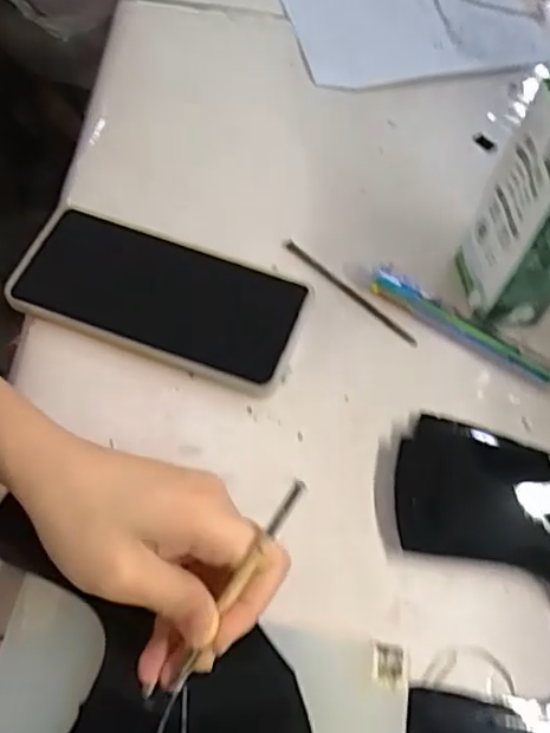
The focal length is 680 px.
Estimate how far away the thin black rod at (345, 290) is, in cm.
40.5
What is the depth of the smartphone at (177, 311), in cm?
39.0
